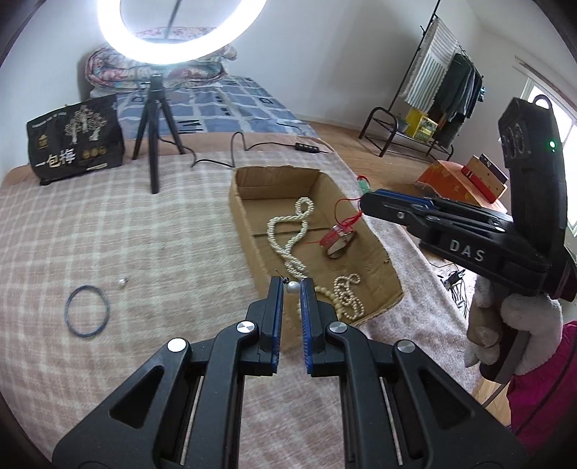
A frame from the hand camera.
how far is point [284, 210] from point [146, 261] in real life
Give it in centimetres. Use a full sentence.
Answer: Measured point to point, point [146, 261] and point [284, 210] are 23.0 centimetres apart.
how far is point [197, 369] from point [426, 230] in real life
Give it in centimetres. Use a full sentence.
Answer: Measured point to point, point [426, 230] and point [197, 369] are 12.3 centimetres apart.
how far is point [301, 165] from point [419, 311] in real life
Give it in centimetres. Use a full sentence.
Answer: Measured point to point, point [419, 311] and point [301, 165] are 39.6 centimetres apart.
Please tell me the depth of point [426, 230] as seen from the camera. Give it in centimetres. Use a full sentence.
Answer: The camera is separated from point [426, 230] by 10.2 centimetres.
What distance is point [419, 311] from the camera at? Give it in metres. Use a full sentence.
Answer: In this image, the depth of point [419, 311] is roughly 0.308 metres.
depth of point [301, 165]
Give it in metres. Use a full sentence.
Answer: Point [301, 165] lies at roughly 0.506 metres from the camera.
